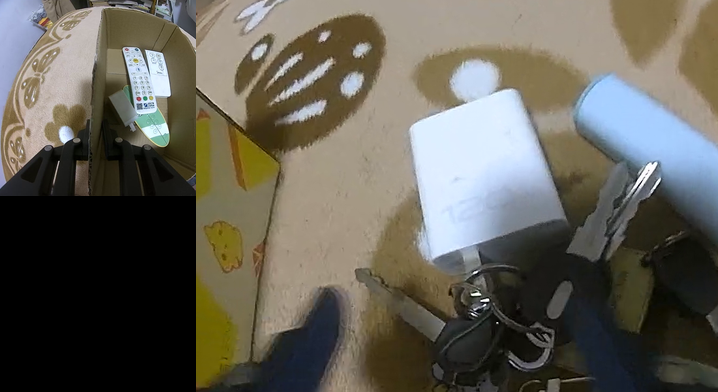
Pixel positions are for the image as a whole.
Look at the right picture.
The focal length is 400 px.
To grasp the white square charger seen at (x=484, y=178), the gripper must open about 5.1 cm.
